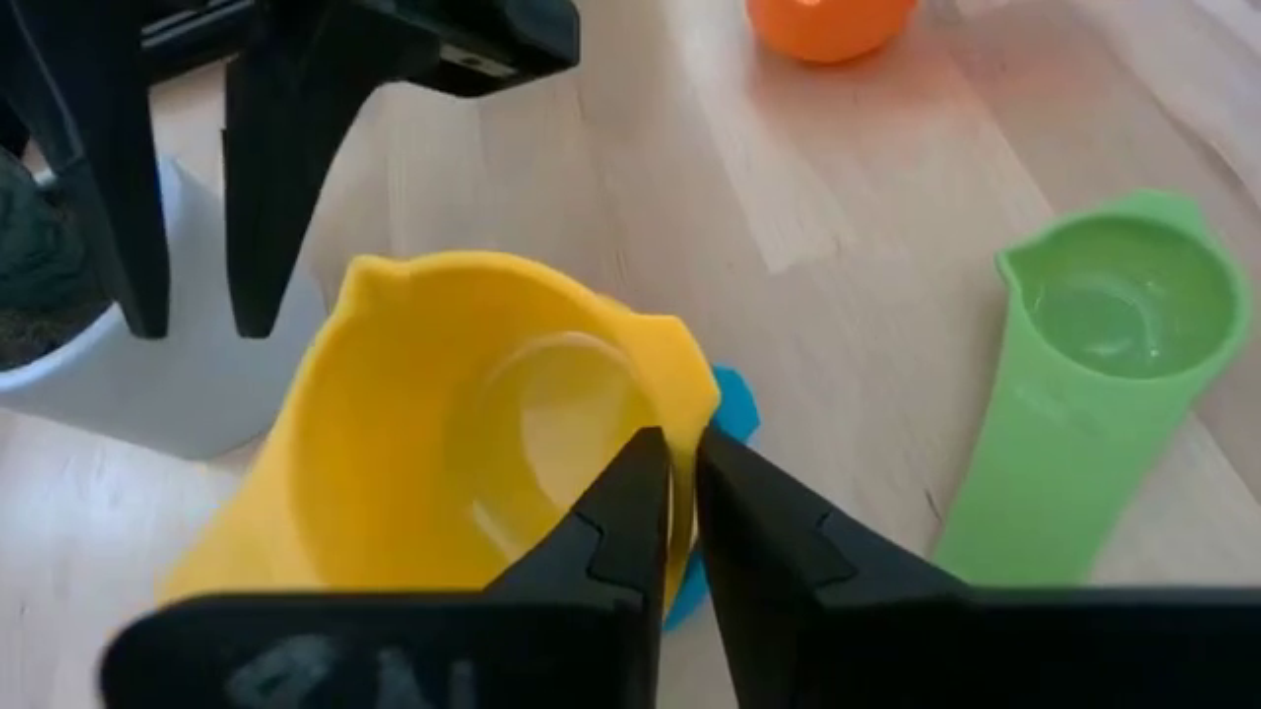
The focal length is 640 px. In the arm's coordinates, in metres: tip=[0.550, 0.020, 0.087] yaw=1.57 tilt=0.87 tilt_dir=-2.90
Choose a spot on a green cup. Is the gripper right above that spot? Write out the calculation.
Green cup: at (1128, 306)
Spot straight below the gripper: (749, 555)
Offset right in the image ≈ 0.111 m
Offset up in the image ≈ 0.061 m
Image right, in the arm's axes = (cos(yaw), sin(yaw)) = (cos(1.57), sin(1.57)) = (0.001, 1.000)
Image up, in the arm's axes = (-sin(yaw), cos(yaw)) = (-1.000, 0.001)
Move = offset right × image right + offset up × image up = 0.111 × (0.001, 1.000) + 0.061 × (-1.000, 0.001) = (-0.061, 0.111) m
Target = tip + move = (0.550, 0.020) + (-0.061, 0.111) = (0.489, 0.131) m
Length of the move = √((-0.061)² + 0.111²) = 0.127 m
Lined up (within 0.02 m)? 0.127 ≥ 0.02, so no
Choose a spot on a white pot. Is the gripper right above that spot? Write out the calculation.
White pot: at (182, 394)
Spot straight below the gripper: (749, 555)
Offset right in the image ≈ -0.183 m
Offset up in the image ≈ 0.053 m
Image right, in the arm's axes = (cos(yaw), sin(yaw)) = (cos(1.57), sin(1.57)) = (0.001, 1.000)
Image up, in the arm's axes = (-sin(yaw), cos(yaw)) = (-1.000, 0.001)
Move = offset right × image right + offset up × image up = -0.183 × (0.001, 1.000) + 0.053 × (-1.000, 0.001) = (-0.053, -0.183) m
Target = tip + move = (0.550, 0.020) + (-0.053, -0.183) = (0.497, -0.163) m
Length of the move = √((-0.053)² + (-0.183)²) = 0.191 m
Lined up (within 0.02 m)? 0.191 ≥ 0.02, so no
